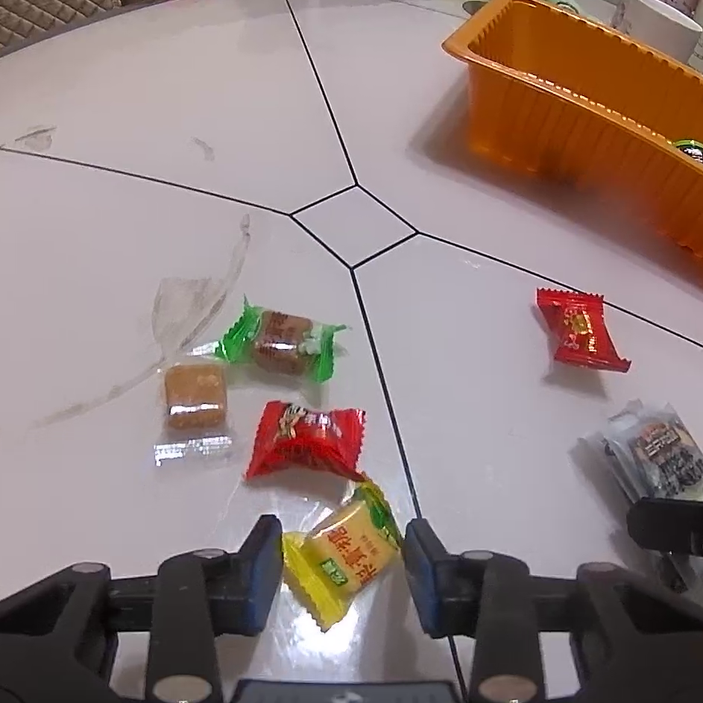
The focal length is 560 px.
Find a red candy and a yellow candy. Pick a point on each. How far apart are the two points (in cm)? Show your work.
Red candy: pixel (307, 437), depth ≈ 17.9 cm
Yellow candy: pixel (350, 558), depth ≈ 16.8 cm
Offset in the image plane ≈ 4.0 cm
Depth offset = 17.9 - 16.8 = 1.1 cm
Distance = √(offset in the image plane² + depth offset²) = √(4.0² + 1.1²) = 4.1 cm
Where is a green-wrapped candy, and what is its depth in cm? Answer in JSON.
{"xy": [281, 341], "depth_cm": 20.0}
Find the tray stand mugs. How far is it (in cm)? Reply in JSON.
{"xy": [666, 25], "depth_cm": 38.7}
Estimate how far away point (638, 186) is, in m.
0.273
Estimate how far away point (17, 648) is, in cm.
6.2
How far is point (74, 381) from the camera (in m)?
0.200
